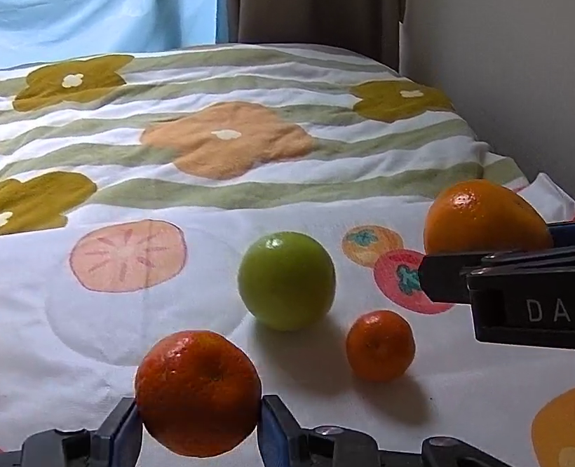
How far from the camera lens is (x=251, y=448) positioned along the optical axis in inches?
9.11

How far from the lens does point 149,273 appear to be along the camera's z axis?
326 mm

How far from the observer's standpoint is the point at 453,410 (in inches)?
10.09

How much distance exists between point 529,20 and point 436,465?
43.05 inches

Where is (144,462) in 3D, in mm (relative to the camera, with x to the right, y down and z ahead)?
(-64, 106, 219)

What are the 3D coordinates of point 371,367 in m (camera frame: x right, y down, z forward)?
(0.044, 0.067, 0.258)

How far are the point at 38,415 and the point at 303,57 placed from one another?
1.12 meters

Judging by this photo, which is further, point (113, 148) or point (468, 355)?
point (113, 148)

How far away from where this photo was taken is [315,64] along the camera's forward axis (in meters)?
1.19

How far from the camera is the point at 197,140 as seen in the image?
0.86 m

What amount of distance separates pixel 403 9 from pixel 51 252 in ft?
4.44

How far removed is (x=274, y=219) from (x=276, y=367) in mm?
138

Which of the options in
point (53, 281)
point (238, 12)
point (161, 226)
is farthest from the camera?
point (238, 12)

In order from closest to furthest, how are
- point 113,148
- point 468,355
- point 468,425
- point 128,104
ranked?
point 468,425
point 468,355
point 113,148
point 128,104

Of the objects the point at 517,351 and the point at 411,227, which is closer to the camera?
the point at 517,351

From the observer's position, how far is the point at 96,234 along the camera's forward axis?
1.181 ft

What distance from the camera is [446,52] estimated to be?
1260 millimetres

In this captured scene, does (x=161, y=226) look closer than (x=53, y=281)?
No

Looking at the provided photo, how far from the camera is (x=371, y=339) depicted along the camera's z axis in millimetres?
258

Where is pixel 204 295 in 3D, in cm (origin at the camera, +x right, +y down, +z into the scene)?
(-5.1, 3.8, 31.5)

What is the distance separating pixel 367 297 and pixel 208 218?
0.13 meters

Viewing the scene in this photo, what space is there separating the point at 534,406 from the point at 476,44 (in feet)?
3.52

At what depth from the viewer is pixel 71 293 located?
30.7 cm
